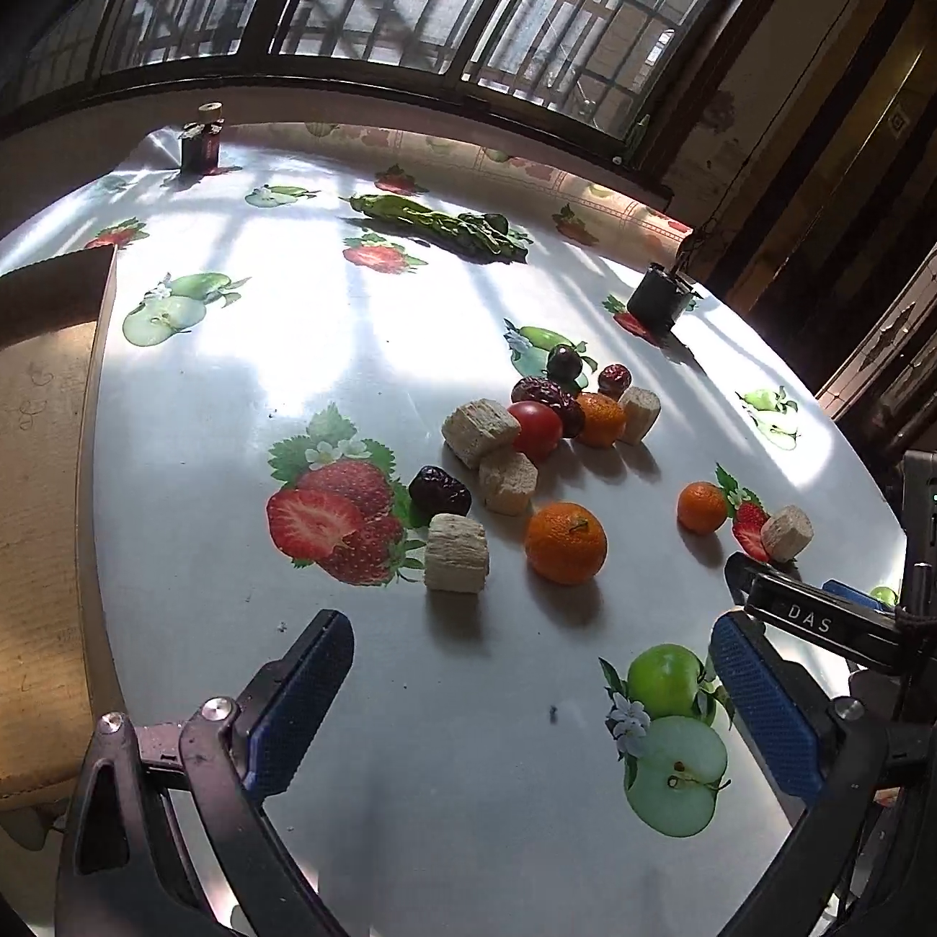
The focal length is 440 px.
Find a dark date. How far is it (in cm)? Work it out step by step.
Position in the image: (440, 492)
Edges: (425, 516), (454, 478)
Apparent size = √((454 − 425)² + (516 − 478)²) = 48 px
Actual size ≈ 2.0 cm
Distance from the camera = focal length × actual size / apparent size = 440 × 2.0 / 48 = 18.3 cm
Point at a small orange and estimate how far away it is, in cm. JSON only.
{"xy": [703, 507], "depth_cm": 23.9}
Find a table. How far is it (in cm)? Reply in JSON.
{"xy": [406, 757], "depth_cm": 12.1}
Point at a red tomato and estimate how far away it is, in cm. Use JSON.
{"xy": [535, 429], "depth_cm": 22.0}
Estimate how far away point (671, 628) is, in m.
0.20
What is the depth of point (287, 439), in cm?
17.9
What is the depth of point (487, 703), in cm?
14.5
